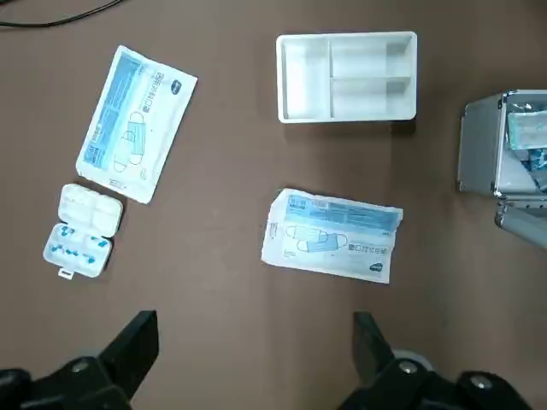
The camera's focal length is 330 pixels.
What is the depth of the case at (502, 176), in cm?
48.8
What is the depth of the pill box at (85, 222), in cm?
63.1
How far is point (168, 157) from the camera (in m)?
0.606
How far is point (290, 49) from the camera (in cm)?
57.9
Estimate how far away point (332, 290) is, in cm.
63.8
